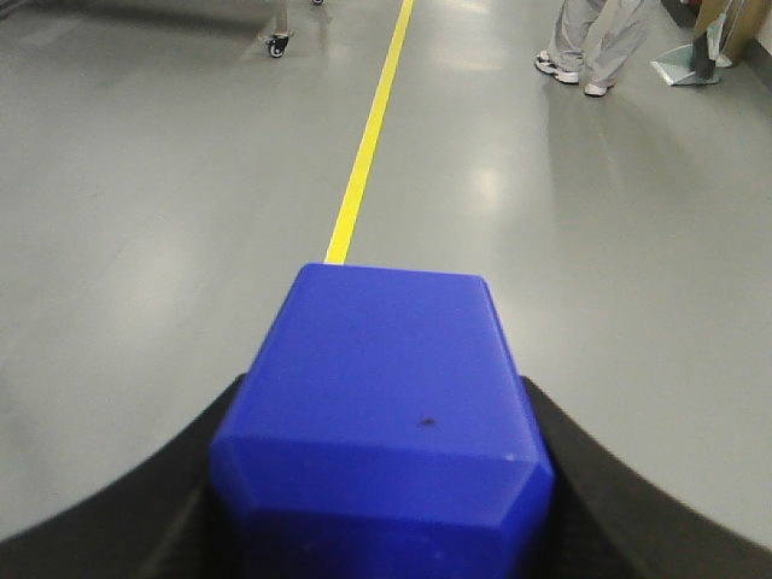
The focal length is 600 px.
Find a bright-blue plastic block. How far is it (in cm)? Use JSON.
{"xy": [380, 363], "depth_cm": 9.9}
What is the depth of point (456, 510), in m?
0.075
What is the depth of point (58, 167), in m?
1.934
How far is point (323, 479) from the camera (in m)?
0.078
